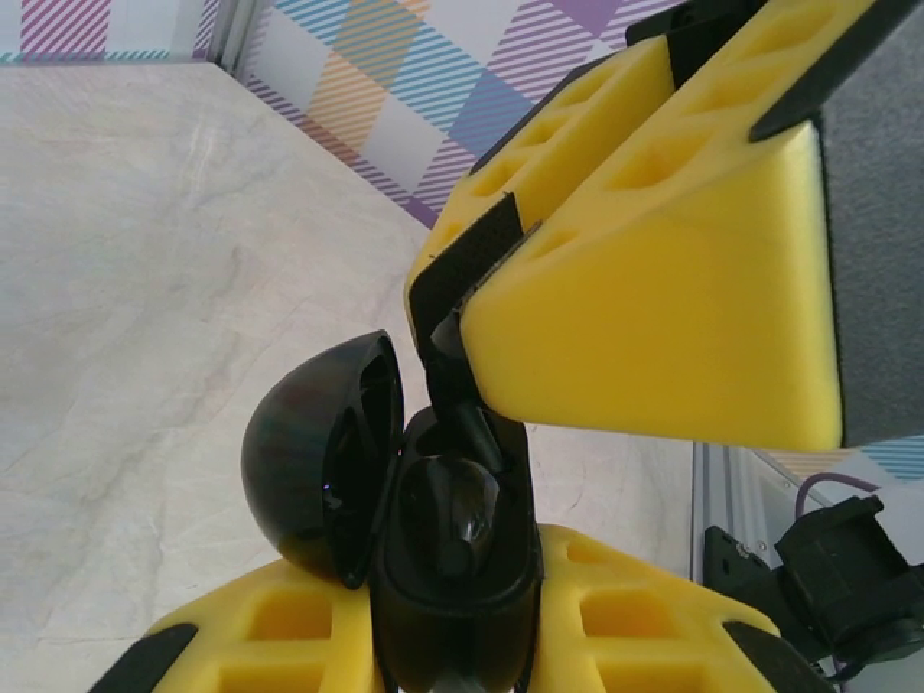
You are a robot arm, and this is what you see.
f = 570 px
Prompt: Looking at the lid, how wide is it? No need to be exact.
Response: 2 cm

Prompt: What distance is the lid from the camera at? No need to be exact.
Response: 7 cm

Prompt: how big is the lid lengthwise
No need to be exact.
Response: 3 cm

